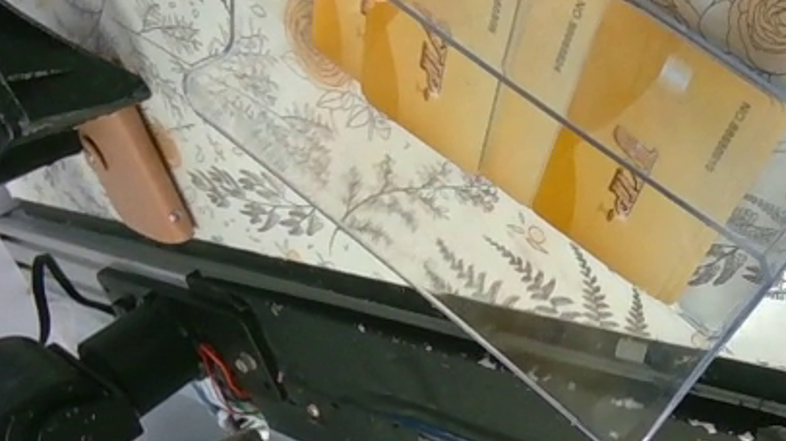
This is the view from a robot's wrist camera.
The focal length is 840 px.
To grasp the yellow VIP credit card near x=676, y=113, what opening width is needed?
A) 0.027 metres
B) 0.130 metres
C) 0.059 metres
C)
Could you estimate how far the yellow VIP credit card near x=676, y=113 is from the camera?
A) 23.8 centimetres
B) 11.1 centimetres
A)
